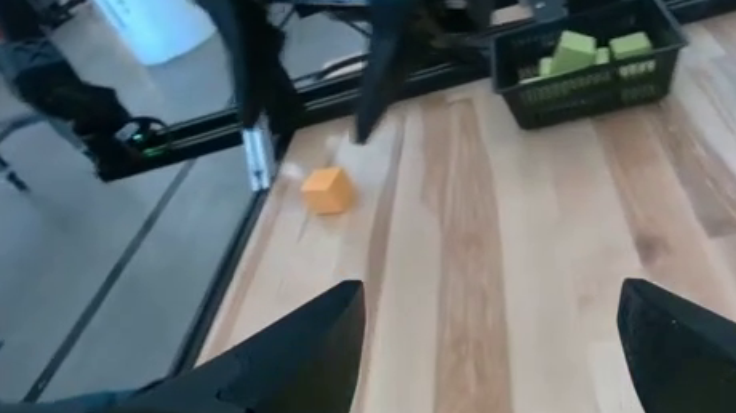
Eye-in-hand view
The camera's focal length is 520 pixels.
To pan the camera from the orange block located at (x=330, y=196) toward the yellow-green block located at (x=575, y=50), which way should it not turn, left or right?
left
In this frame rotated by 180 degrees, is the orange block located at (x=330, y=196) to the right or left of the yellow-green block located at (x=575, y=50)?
right
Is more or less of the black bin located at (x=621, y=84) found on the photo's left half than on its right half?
less
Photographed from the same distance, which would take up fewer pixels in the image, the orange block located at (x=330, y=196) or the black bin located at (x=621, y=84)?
the orange block
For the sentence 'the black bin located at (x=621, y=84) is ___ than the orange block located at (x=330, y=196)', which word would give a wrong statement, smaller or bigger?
smaller
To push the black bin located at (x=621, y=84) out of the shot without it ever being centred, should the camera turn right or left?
left
